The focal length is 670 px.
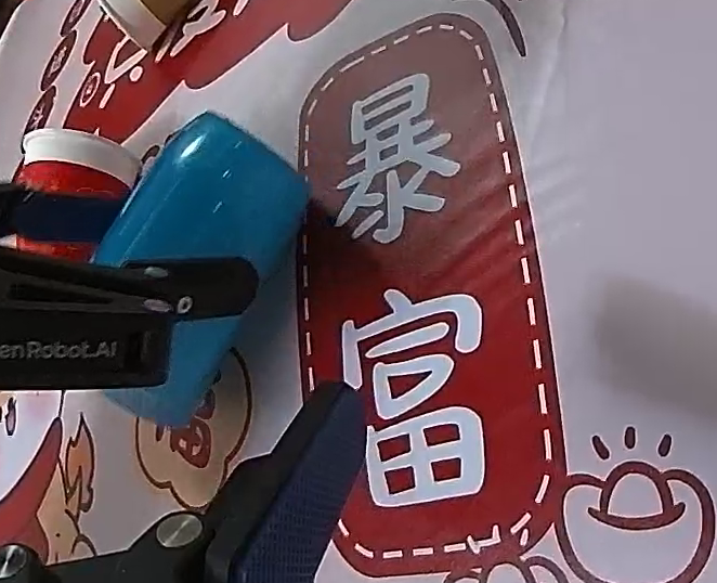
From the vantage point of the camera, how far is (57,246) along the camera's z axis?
25.2 centimetres

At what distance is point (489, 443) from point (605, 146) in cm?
10.0

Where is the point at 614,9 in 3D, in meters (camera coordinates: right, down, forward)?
(0.088, -0.103, 0.212)

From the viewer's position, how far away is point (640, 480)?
0.530 feet

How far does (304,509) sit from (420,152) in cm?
16.7

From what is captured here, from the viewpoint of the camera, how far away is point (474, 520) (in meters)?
0.188

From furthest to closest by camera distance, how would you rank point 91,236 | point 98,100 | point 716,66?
point 98,100 → point 91,236 → point 716,66

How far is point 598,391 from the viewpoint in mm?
176

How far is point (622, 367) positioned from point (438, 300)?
0.067 m

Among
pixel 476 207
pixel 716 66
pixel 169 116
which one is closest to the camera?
pixel 716 66

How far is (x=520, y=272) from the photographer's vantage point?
203 millimetres

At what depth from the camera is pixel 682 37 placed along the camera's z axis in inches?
7.54

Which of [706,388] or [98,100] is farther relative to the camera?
[98,100]

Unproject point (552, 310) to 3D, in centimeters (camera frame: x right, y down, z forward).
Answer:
(5.8, 0.6, 19.2)

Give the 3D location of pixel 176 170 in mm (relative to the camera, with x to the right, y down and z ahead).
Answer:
(-67, -40, 231)

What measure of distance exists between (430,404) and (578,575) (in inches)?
2.78

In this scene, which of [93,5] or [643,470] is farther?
[93,5]

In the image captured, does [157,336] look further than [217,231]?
No

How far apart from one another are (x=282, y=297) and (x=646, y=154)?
14.8 centimetres

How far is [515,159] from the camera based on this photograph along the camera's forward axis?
21.7 cm

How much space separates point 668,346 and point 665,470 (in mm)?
35

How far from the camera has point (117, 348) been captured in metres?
0.158

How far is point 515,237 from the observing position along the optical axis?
20.8 centimetres
